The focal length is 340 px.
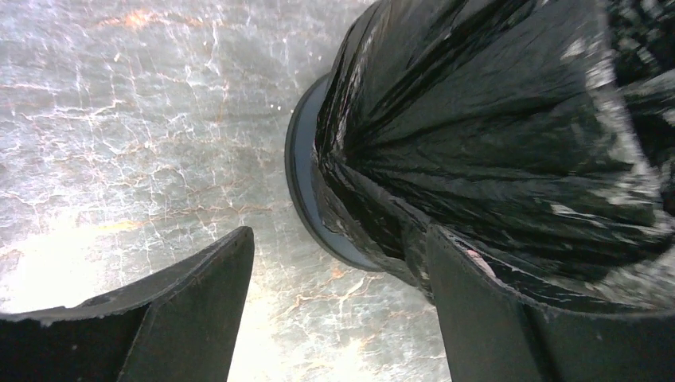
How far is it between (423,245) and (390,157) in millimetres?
52

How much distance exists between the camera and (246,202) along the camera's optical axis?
1.017ft

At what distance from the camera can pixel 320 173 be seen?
23.6cm

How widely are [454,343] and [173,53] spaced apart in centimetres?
30.5

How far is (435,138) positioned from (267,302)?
22.0 cm

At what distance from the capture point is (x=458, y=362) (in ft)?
0.358

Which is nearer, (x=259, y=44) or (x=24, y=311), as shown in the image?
(x=24, y=311)

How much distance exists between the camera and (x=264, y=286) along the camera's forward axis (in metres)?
0.310

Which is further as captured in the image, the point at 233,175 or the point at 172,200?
the point at 233,175

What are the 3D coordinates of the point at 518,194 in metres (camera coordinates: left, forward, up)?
(-0.077, 0.150, -0.001)

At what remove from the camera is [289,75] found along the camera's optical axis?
13.57 inches

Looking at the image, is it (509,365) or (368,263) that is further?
(368,263)

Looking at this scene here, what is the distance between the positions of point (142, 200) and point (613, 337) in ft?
0.968

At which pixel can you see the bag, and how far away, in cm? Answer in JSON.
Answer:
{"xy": [477, 135], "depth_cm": 15.6}

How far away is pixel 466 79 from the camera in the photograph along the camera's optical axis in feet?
0.501

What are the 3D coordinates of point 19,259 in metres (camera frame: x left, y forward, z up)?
(0.217, 0.229, -0.045)

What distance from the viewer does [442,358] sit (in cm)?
41.0

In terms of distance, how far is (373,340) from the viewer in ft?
1.190
